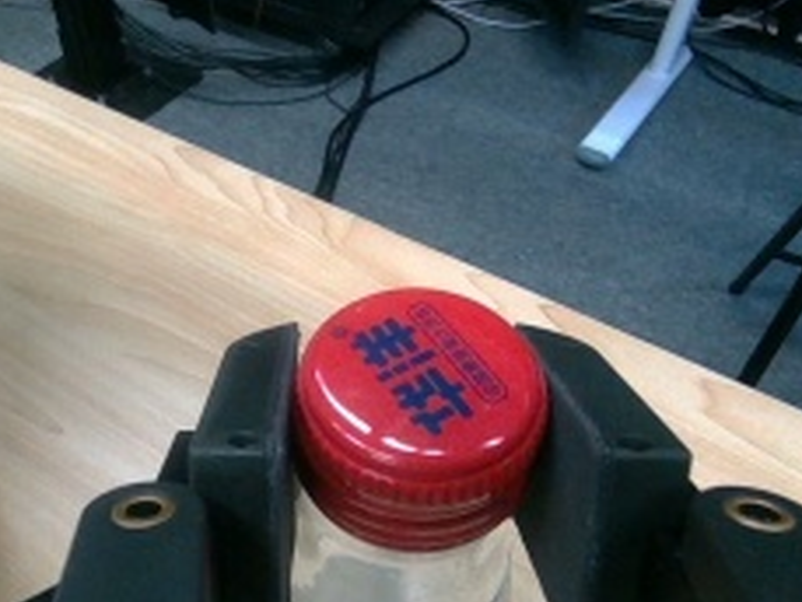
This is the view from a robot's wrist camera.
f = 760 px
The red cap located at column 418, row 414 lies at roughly 8 cm from the camera.
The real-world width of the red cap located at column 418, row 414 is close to 3 cm.
